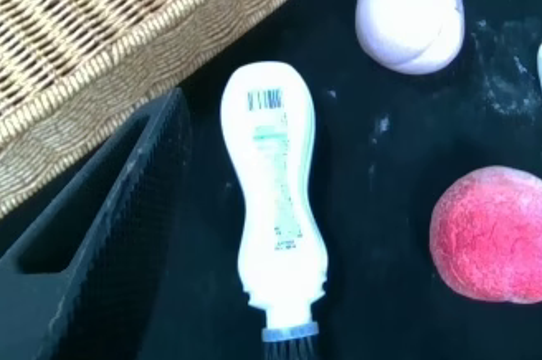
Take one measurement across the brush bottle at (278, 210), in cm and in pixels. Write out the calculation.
Actual size ≈ 13.7 cm
Endpoints: (260, 61), (294, 338)
Apparent size = √((294 - 260)² + (338 - 61)²) = 279 px
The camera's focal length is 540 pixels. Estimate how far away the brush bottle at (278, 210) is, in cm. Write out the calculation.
Distance from the camera = focal length · actual size / apparent size = 540 · 13.7 / 279 = 26.5 cm
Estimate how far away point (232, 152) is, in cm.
27.1
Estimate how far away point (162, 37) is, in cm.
25.5
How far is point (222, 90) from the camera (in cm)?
30.9
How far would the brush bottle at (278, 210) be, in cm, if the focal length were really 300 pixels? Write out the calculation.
Distance from the camera = focal length · actual size / apparent size = 300 · 13.7 / 279 = 14.7 cm
